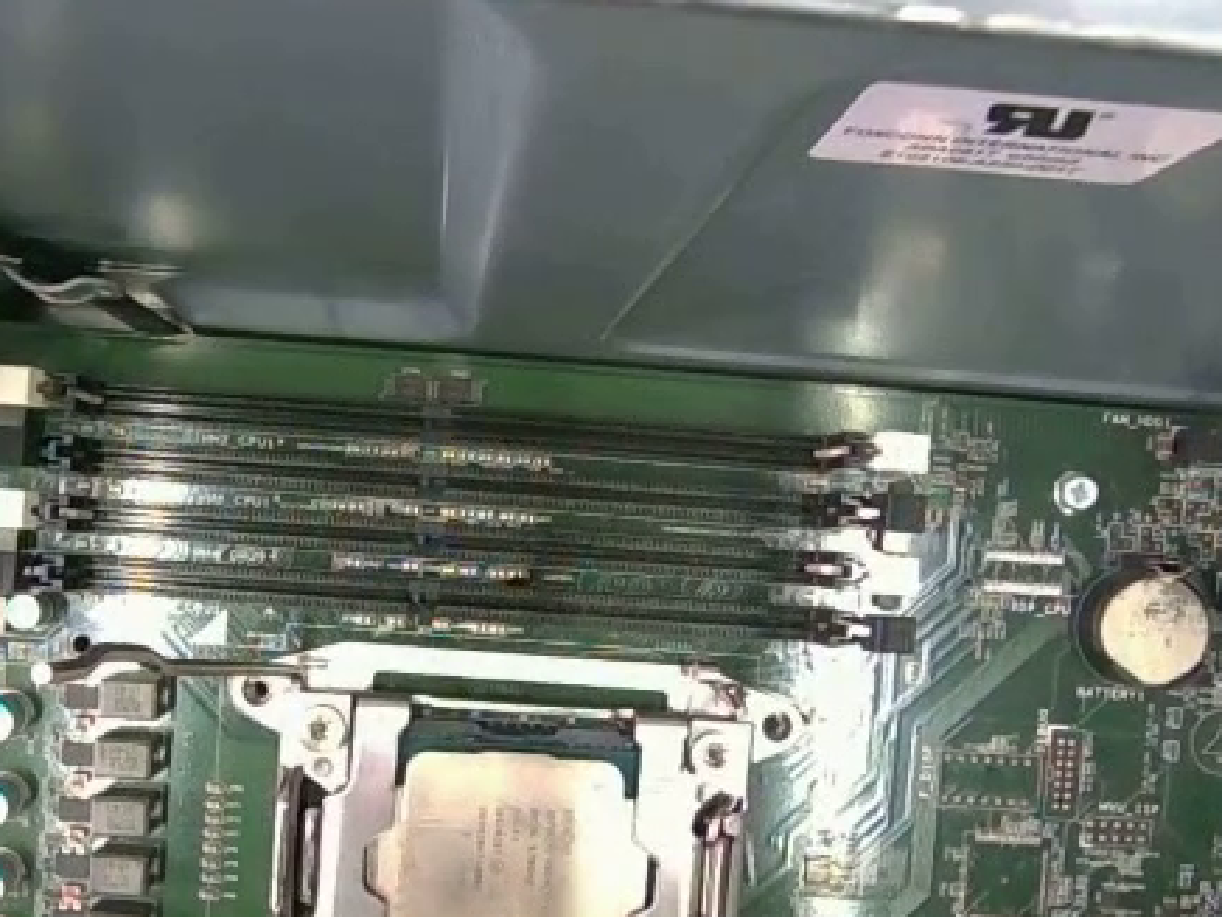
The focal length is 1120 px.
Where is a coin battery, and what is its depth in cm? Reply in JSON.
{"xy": [1142, 623], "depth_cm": 19.8}
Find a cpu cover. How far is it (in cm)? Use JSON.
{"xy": [357, 786], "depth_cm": 19.5}
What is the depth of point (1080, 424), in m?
0.203
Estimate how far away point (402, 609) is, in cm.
19.9
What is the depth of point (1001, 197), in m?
0.106
